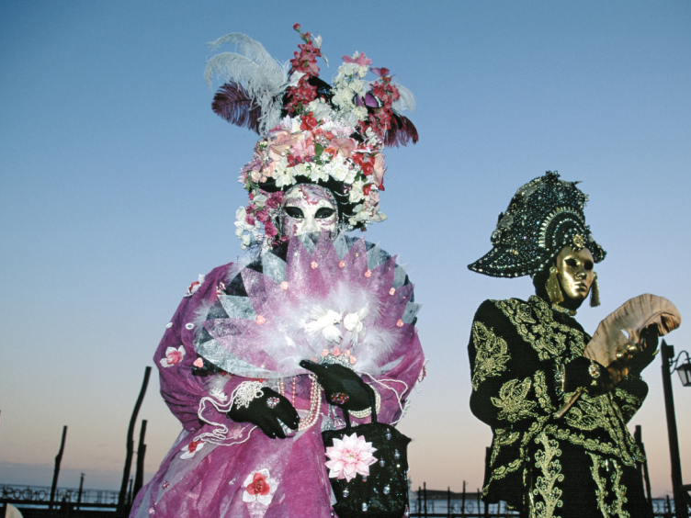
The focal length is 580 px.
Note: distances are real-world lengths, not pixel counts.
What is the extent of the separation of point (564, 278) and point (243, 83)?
2358 millimetres

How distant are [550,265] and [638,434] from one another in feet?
46.6

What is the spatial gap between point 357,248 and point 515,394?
3.57 ft

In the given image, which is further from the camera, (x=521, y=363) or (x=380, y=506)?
(x=521, y=363)

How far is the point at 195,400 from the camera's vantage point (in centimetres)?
275

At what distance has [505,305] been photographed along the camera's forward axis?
10.7ft

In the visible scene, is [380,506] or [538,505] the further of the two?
[538,505]

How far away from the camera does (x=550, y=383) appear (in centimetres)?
288

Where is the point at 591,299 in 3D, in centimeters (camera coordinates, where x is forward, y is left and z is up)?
(347, -149, -25)

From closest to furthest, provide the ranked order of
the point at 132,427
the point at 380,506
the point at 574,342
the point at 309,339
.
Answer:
1. the point at 380,506
2. the point at 309,339
3. the point at 574,342
4. the point at 132,427

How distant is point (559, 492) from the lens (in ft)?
8.95

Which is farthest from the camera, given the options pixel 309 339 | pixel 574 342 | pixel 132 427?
pixel 132 427

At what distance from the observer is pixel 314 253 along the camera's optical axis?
9.17 feet

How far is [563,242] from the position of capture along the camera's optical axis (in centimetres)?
335

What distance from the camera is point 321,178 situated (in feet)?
11.1

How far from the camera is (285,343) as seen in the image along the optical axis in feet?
8.55

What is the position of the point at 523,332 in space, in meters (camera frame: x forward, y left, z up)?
(3.10, -0.96, -0.40)

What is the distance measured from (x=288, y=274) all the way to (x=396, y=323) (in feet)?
1.90

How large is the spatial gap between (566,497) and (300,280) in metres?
1.63

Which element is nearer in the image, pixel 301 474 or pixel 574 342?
pixel 301 474

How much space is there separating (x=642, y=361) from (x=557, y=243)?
79 cm

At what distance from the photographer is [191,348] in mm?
2805

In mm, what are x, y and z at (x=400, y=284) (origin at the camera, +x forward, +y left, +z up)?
(2983, -281, -129)
